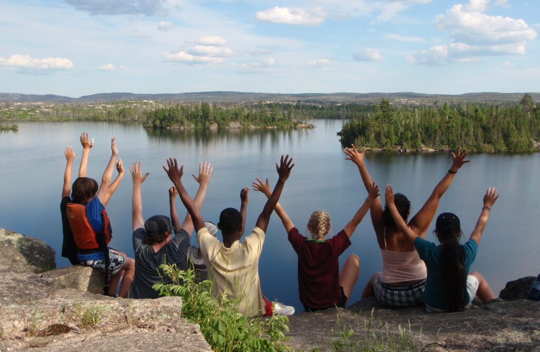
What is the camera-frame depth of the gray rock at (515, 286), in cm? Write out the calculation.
Edges: (499, 297), (536, 277)
True size parallel to the image plane ≈ 39.1 cm
Apparent size = √((536 - 499)² + (297 - 277)²) = 42 px
Focal length ≈ 470 px
Distance from the camera = focal length × true size / apparent size = 470 × 39.1 / 42 = 437.5 cm
